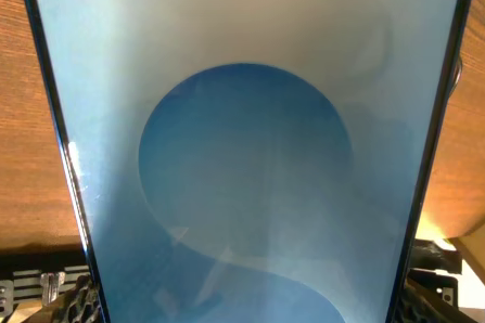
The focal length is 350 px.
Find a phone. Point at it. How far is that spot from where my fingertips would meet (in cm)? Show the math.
Where the fingertips would meet: pixel (247, 297), depth ≈ 9.5 cm
Phone: pixel (247, 91), depth ≈ 6.8 cm
Ahead = object depth - fingertip depth = 6.8 - 9.5 = -2.7 cm
Right of the fingertips ≈ 0.0 cm
Down from the fingertips ≈ -4.9 cm
Straight-line distance = √(ahead² + right² + down²) = √((-2.7)² + 0.0² + (-4.9)²) = 5.6 cm
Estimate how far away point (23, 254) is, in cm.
33.2
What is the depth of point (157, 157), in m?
0.073
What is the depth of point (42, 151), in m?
0.261
